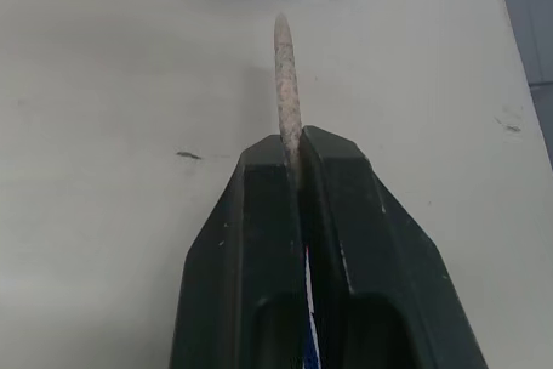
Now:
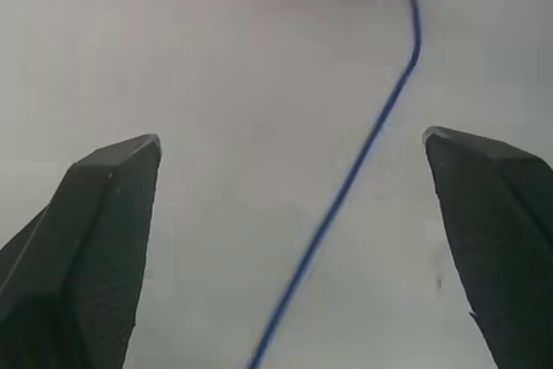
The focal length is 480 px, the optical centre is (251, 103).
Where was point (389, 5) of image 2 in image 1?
hidden
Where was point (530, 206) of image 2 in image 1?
on the gripper
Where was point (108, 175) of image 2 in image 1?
on the gripper
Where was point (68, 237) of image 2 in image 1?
on the gripper
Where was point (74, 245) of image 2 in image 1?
on the gripper
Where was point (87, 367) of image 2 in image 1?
on the gripper
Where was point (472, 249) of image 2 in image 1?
on the gripper
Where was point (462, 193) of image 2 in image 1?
on the gripper
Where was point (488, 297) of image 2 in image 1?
on the gripper
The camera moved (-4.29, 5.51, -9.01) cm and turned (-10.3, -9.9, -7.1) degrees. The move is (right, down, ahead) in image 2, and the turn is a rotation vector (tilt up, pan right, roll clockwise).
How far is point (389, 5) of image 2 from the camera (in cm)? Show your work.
Match in image 1: hidden, so can't triangulate
Depth by eye: about 21.3 cm
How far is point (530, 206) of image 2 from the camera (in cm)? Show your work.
Match in image 1: it moves with the camera, so can't triangulate
Depth by eye: about 6.5 cm
